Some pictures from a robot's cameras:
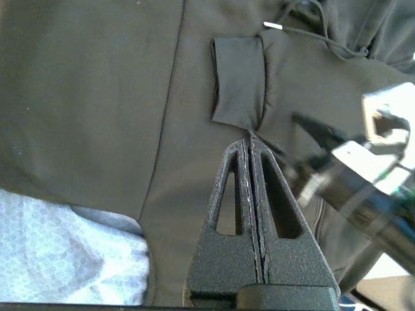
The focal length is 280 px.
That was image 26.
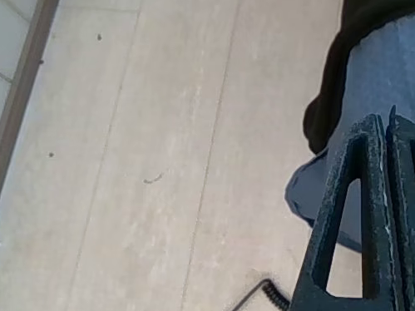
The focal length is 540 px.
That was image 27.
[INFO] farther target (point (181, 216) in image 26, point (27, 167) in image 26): point (181, 216) in image 26
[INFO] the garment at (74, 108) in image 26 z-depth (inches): 9.2
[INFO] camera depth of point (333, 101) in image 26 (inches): 14.7
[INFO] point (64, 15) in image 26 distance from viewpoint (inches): 8.7
